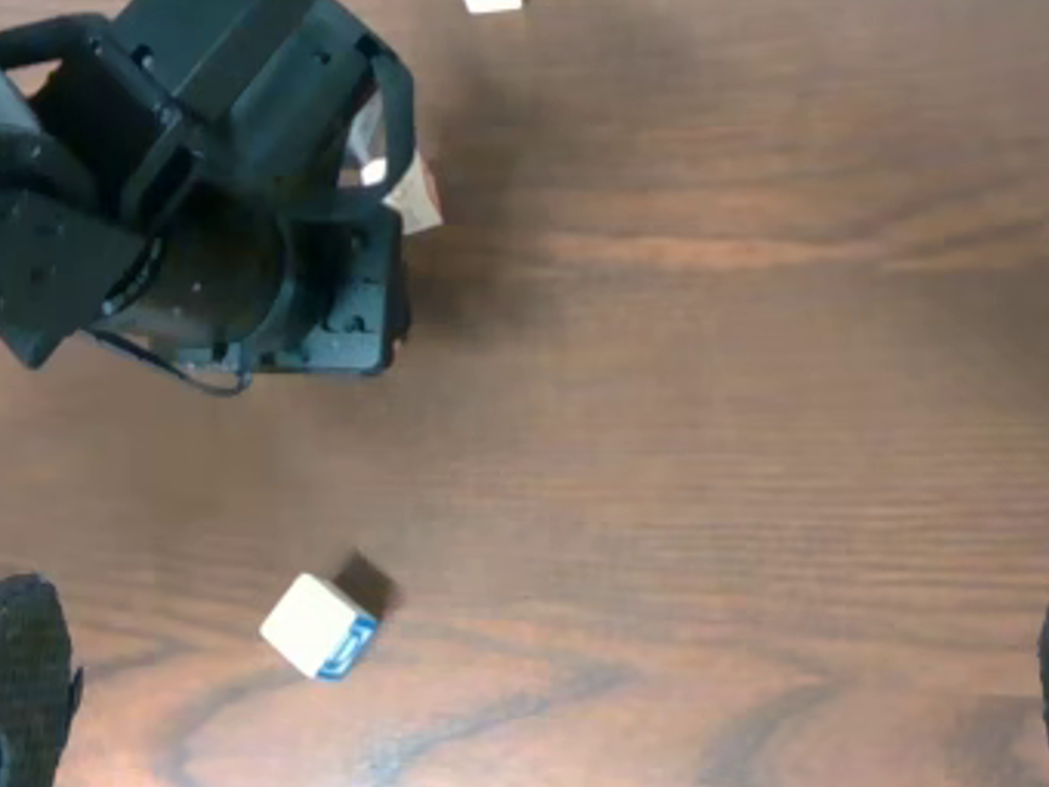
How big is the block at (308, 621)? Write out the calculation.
True span ≈ 3.9 cm
Edge pixels: (282, 602), (357, 657)
Span in pixels = √((357 − 282)² + (657 − 602)²) = 93 px
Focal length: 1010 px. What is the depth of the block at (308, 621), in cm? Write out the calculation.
Distance from the camera = focal length × true span / span in pixels = 1010 × 3.9 / 93 = 42.4 cm
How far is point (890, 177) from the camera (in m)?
0.48
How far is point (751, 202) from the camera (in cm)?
48.7
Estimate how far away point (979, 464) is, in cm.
41.3
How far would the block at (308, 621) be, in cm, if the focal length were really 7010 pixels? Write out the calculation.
Distance from the camera = focal length × true span / span in pixels = 7010 × 3.9 / 93 = 294.0 cm
